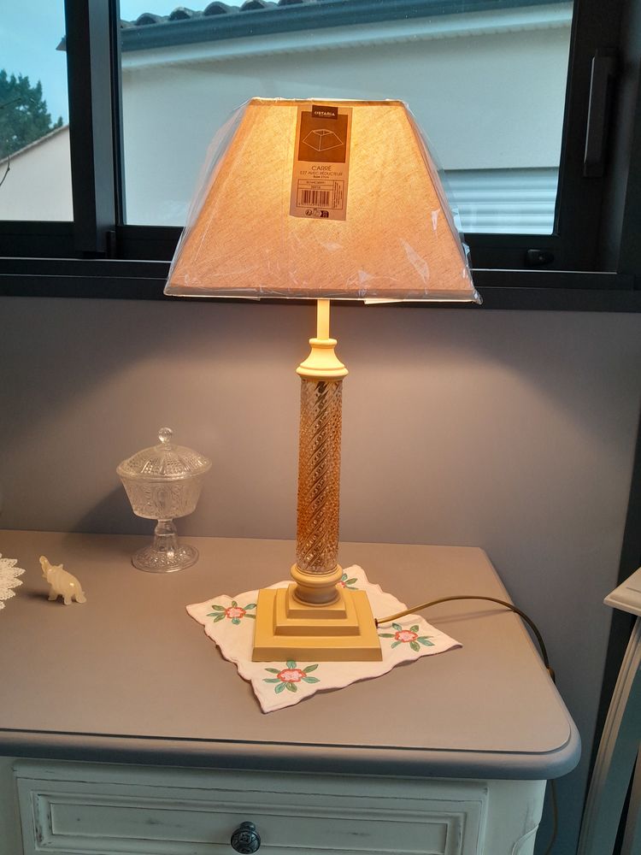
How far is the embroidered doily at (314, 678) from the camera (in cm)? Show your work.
Edges: (187, 606), (460, 646)
Actual size ≈ 34.0 cm
Size in the image = √((460 - 187)² + (646 - 606)²) = 276 px
Focal length ≈ 640 px
Distance from the camera = focal length × actual size / size in the image = 640 × 34.0 / 276 = 78.8 cm
